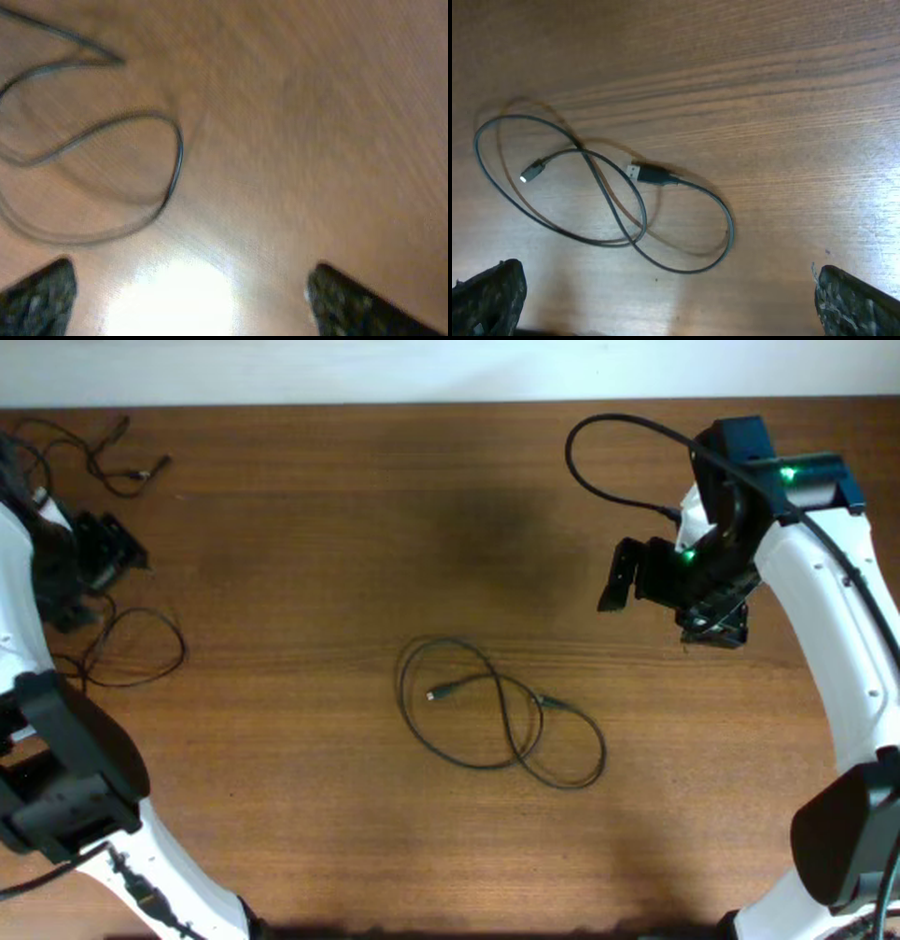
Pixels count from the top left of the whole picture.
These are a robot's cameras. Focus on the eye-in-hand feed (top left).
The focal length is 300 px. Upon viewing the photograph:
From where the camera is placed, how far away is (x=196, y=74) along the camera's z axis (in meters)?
0.206

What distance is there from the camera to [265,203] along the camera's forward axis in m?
0.256

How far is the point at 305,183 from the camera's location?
0.852 feet

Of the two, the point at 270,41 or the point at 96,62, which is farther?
the point at 270,41

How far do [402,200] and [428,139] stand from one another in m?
0.060

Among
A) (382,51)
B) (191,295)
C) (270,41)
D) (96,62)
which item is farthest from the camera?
(191,295)

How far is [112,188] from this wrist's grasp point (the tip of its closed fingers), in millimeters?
144

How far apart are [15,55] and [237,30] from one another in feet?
0.462

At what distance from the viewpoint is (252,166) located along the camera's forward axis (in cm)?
24.1

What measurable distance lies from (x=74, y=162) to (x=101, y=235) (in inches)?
2.40

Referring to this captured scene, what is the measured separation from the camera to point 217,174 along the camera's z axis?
0.772 ft

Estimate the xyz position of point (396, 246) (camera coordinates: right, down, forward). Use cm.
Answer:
(17.0, 7.8, 31.3)

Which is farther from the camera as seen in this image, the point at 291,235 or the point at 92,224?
the point at 291,235

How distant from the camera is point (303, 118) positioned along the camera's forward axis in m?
0.239

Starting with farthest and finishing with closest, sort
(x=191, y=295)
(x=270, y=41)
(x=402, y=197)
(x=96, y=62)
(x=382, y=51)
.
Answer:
(x=402, y=197), (x=191, y=295), (x=382, y=51), (x=270, y=41), (x=96, y=62)

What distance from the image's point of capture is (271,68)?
21.9cm

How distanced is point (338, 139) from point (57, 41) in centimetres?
21.6

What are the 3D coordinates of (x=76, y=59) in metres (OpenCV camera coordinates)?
(-0.093, -0.068, 0.183)

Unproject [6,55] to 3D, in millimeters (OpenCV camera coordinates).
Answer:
(-132, -68, 172)

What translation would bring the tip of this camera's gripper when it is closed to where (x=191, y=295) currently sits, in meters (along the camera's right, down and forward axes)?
(-0.021, 0.080, 0.175)

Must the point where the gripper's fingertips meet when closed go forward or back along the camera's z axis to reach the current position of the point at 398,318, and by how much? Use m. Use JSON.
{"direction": "back", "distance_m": 0.030}

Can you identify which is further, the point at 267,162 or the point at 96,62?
the point at 267,162

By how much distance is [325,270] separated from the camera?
0.091 m

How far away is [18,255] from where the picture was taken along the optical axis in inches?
8.48

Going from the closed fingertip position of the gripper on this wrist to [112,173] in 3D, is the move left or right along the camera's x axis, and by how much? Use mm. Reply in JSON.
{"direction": "left", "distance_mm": 72}

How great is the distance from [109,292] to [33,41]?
19.7 cm

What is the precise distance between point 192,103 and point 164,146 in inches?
1.44
